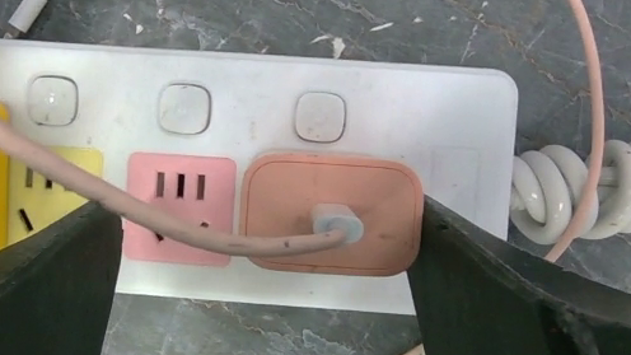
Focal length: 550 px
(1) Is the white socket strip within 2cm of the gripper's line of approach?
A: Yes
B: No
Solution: B
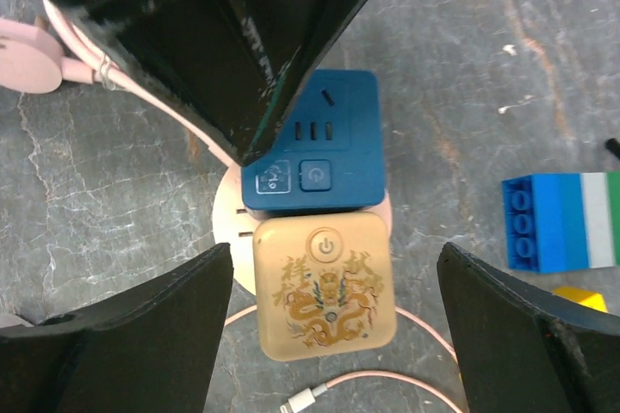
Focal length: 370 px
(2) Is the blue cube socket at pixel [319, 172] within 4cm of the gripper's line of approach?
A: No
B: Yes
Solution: B
